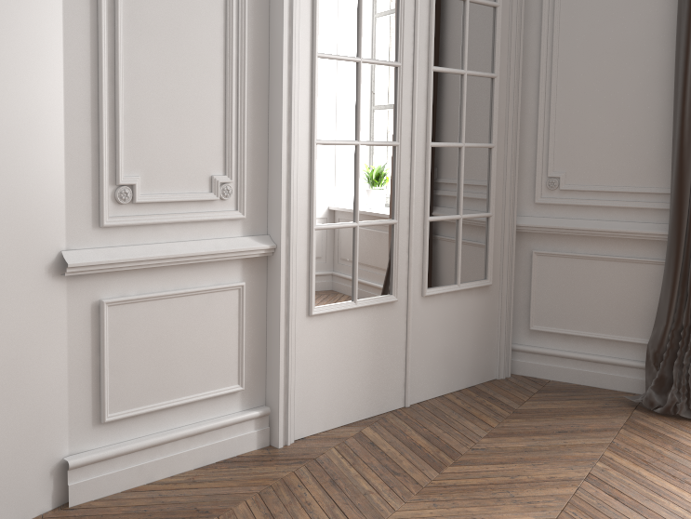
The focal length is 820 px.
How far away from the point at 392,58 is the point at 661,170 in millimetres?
1426

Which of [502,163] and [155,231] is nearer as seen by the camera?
[155,231]

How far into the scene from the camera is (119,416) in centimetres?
272

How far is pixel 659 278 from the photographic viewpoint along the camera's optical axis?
397cm

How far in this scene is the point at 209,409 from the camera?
3010 millimetres

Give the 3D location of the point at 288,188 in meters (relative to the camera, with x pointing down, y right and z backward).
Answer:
(-0.27, -0.21, -3.08)

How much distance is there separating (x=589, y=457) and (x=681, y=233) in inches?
46.9

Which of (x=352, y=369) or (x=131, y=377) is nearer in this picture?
(x=131, y=377)

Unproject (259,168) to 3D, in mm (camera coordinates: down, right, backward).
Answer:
(-340, -324, -3052)

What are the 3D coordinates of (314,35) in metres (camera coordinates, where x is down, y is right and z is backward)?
(-0.85, -0.12, -3.10)

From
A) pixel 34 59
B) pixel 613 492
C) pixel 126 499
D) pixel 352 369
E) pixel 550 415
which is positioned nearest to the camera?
pixel 34 59

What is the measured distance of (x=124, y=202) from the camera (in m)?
2.65

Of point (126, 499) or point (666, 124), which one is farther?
point (666, 124)

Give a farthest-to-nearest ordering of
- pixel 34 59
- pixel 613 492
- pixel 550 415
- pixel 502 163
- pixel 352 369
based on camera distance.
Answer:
pixel 502 163, pixel 550 415, pixel 352 369, pixel 613 492, pixel 34 59

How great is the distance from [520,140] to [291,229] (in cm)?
164

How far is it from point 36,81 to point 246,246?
0.96 m

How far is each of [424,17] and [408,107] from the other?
40cm

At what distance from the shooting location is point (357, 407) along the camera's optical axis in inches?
138

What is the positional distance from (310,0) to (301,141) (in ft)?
1.75

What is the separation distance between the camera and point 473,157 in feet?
12.8

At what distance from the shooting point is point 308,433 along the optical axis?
3.31m

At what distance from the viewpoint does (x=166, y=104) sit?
8.97ft

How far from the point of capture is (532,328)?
168 inches
